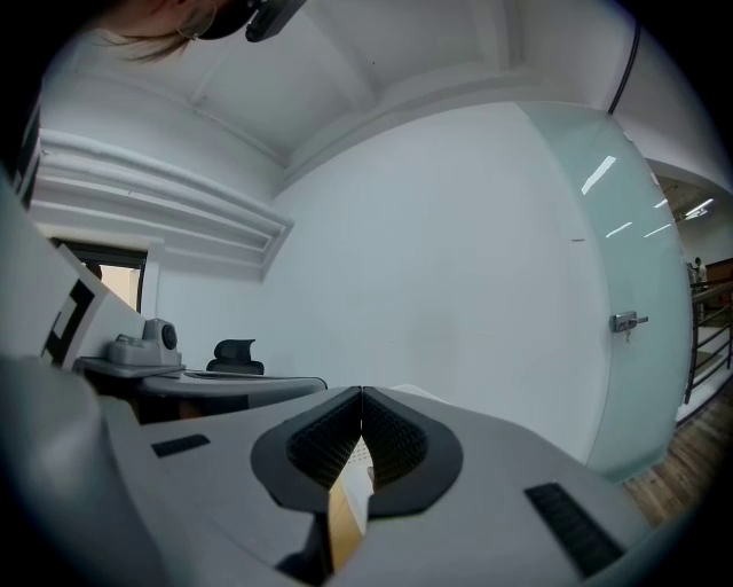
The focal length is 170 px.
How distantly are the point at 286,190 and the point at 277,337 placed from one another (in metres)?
1.394

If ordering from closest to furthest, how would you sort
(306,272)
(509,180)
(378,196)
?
(509,180) → (378,196) → (306,272)

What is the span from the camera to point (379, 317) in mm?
959

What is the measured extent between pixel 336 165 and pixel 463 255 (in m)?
1.183

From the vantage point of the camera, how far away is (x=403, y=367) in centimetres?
88.0

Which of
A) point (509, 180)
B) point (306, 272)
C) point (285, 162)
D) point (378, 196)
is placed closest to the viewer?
point (509, 180)

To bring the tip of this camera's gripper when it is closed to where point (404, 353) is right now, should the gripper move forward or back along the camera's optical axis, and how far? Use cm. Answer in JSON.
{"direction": "forward", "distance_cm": 77.6}

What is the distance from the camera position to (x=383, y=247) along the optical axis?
965 mm

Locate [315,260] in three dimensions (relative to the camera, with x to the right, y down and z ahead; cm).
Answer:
(-35.5, -28.8, 120.5)

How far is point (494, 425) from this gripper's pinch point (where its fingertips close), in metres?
0.082

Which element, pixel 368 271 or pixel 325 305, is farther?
pixel 325 305

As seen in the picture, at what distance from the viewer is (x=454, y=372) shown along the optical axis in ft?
2.496

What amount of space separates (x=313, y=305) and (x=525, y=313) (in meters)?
1.231

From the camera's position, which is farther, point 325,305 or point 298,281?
point 298,281

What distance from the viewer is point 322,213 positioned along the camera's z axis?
3.940 ft

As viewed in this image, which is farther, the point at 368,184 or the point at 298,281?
the point at 298,281

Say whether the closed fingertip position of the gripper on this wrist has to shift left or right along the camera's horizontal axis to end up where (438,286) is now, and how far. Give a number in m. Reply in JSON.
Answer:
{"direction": "right", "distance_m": 0.369}

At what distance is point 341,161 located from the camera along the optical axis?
1.151 m

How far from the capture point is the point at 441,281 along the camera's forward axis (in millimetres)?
812

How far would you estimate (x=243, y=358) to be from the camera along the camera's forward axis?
933mm

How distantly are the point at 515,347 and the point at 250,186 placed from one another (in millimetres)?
2396

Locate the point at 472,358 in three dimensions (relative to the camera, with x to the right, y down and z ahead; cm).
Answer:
(51.0, 27.2, 72.6)

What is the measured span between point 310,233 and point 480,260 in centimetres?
113.7

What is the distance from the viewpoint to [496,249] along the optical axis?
2.260ft

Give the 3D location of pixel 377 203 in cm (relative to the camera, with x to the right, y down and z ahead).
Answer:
(7.7, -60.3, 99.1)

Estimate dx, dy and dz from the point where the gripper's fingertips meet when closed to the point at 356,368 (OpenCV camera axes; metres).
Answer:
(-0.042, 0.357, 0.907)

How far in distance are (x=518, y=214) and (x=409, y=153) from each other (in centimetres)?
75.1
